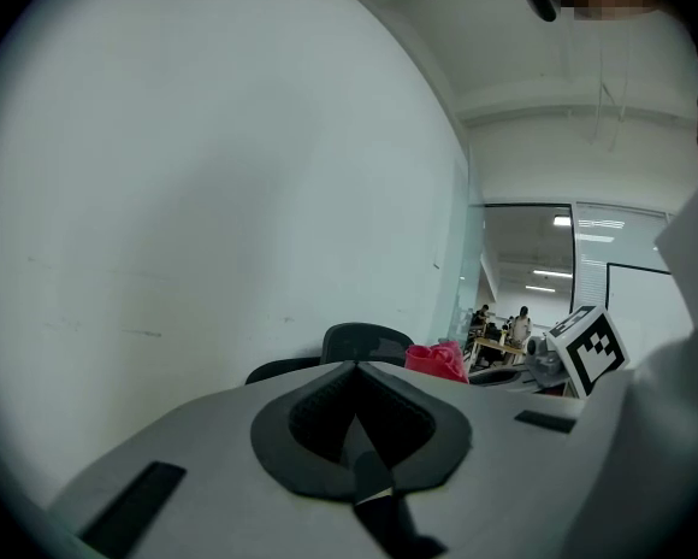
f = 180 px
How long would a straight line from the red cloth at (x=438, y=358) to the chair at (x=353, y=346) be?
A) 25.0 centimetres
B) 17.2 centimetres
A
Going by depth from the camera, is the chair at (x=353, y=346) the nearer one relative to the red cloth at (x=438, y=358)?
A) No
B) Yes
A
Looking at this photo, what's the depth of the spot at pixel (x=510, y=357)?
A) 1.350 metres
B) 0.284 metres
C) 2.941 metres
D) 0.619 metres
C
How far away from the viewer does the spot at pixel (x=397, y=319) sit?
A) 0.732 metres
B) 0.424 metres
A
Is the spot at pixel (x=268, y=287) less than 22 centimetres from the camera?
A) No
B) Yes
A
